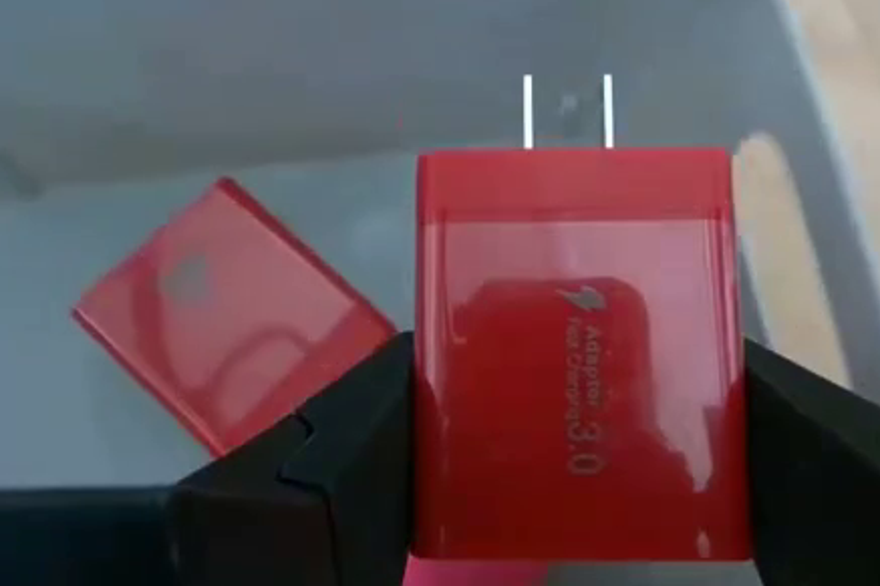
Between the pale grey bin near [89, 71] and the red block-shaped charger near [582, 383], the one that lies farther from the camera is the pale grey bin.
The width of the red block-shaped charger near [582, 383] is 42 millimeters.
